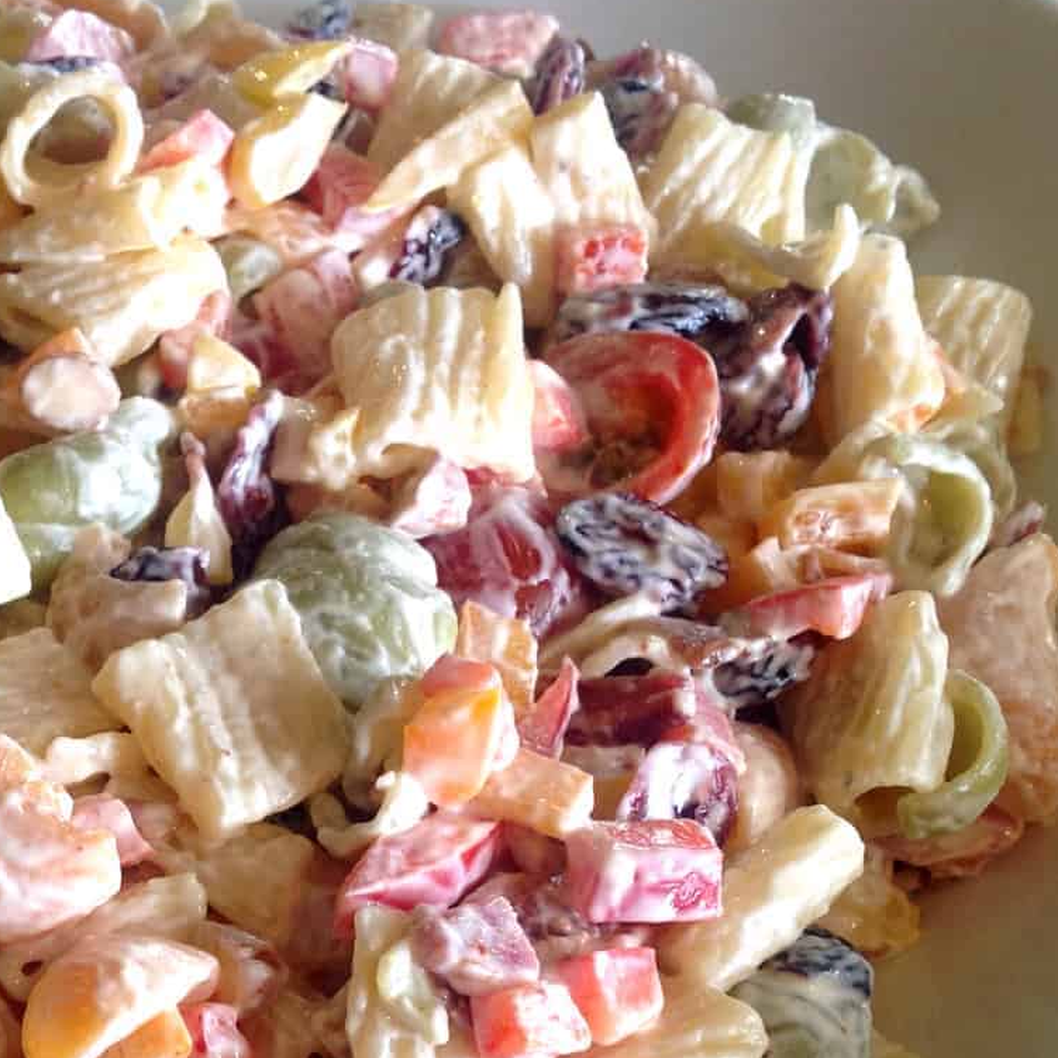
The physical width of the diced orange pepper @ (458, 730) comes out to 0.010 m.
